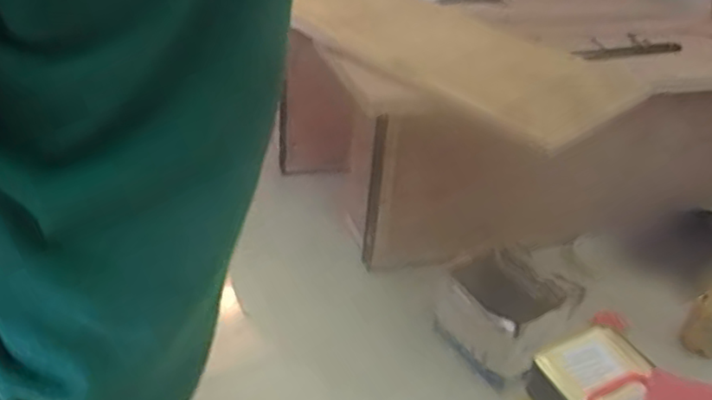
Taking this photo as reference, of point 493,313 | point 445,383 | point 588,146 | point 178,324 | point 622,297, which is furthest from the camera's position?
point 588,146

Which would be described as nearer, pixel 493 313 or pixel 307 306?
pixel 493 313

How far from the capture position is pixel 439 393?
2.771ft

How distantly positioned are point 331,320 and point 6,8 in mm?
792

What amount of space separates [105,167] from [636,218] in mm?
1033

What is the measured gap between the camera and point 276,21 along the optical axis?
0.788 ft

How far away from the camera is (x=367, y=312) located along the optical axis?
0.934 m

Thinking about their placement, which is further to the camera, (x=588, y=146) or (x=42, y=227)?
(x=588, y=146)

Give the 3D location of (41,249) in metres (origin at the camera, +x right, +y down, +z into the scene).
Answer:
(-0.114, 0.018, 0.241)

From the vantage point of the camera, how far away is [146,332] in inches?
10.06

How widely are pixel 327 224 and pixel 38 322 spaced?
73.9cm

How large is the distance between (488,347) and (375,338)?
0.189 m

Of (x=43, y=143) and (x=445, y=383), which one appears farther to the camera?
(x=445, y=383)

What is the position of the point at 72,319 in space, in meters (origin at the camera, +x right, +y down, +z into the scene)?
(-0.106, 0.044, 0.250)

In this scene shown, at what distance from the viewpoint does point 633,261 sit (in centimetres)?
91.6

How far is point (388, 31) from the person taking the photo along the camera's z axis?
81.7cm

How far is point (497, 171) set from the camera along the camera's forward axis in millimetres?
787

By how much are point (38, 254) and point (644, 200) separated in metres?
1.019

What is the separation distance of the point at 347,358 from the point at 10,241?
2.372 feet

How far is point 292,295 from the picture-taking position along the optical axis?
3.247 feet

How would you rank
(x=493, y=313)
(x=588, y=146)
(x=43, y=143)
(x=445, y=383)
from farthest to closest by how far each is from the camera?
(x=588, y=146), (x=445, y=383), (x=493, y=313), (x=43, y=143)

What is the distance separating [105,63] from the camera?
0.214 metres

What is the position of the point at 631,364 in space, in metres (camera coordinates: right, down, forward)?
(0.211, 0.126, 0.512)
